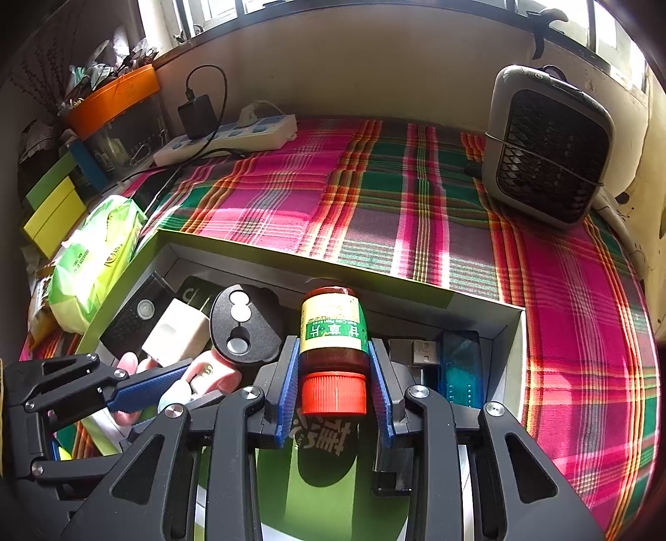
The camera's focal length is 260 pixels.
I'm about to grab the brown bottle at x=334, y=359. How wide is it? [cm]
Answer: ~2.8 centimetres.
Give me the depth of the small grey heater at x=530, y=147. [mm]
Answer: ~135 millimetres.
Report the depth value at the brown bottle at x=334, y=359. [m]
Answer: ~0.096 metres.
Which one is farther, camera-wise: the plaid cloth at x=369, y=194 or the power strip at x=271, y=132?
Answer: The power strip.
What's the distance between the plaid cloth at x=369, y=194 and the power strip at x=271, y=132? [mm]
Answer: ~167 millimetres.
